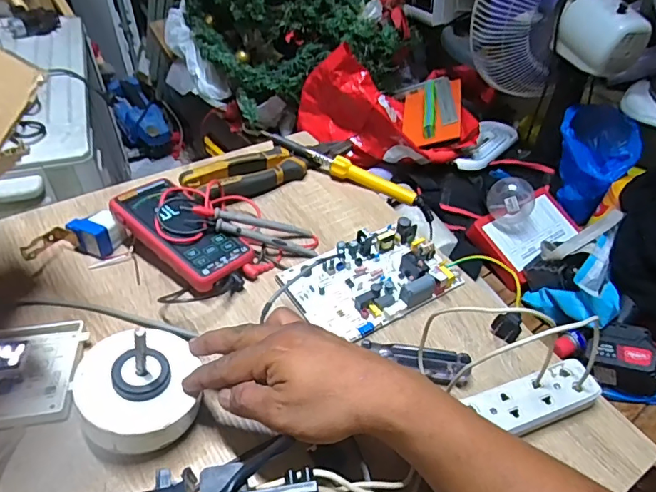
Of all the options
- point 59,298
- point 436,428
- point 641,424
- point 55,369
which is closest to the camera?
point 436,428

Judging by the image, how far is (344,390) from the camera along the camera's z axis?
31.7 centimetres

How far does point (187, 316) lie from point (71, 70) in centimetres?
99.1

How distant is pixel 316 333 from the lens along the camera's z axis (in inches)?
13.95

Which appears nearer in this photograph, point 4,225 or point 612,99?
point 4,225

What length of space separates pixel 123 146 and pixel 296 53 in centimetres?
94.9

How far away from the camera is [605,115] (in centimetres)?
104.2

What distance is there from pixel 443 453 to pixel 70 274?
0.419 m

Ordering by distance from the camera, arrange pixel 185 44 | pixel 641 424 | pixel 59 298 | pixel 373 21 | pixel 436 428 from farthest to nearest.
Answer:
1. pixel 185 44
2. pixel 373 21
3. pixel 641 424
4. pixel 59 298
5. pixel 436 428

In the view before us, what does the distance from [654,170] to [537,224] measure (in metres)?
0.244

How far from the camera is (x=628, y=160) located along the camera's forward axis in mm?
977

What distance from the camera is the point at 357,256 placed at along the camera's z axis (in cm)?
54.7

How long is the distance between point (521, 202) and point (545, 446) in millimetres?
663

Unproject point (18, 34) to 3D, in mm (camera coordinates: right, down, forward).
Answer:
(-765, -521, 1324)

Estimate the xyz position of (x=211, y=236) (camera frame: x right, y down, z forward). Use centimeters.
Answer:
(-12.2, -0.9, 53.3)

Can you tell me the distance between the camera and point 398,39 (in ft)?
3.923

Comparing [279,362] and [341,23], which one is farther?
[341,23]

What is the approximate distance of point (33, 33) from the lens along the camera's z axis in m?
1.339

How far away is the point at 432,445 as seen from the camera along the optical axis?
0.307 meters

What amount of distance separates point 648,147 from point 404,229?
2.361ft

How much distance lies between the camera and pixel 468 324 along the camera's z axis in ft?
1.612

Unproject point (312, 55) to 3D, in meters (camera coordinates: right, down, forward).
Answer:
(-0.032, -0.437, 1.168)

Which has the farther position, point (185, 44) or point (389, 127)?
point (185, 44)
